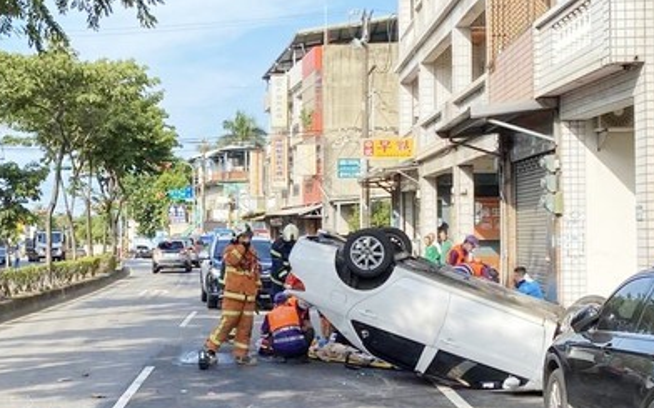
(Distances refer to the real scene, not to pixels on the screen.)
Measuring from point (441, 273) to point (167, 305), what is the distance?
14.6 m

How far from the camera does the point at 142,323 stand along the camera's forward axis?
67.2ft

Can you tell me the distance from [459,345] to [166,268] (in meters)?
39.3

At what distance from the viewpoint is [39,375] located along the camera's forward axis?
1300 centimetres

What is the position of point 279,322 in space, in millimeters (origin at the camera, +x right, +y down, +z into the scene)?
(-621, 1547, 13772)

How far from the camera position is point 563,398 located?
8.09 m

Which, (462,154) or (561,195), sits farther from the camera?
(462,154)

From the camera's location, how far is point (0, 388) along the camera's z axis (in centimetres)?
1186

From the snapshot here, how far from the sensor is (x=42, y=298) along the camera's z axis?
27585 millimetres

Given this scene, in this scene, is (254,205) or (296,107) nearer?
(296,107)

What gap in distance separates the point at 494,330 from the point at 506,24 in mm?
10984

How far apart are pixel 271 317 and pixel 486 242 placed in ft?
44.7

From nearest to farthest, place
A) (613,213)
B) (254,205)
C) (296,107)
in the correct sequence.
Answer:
(613,213) → (296,107) → (254,205)

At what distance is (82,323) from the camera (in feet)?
69.3

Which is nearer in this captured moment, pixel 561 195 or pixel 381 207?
pixel 561 195

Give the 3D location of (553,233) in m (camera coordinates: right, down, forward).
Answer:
(3.96, 0.53, 18.40)

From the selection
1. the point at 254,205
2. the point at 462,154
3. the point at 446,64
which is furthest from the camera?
the point at 254,205

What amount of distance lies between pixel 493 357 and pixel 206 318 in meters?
10.5

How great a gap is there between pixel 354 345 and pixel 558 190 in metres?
6.66

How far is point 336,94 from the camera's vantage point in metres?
50.5

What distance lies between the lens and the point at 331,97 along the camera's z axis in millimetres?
50550

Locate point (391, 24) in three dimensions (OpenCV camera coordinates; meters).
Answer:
(3.24, -9.08, 53.52)

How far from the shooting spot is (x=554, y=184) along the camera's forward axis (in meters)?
17.8
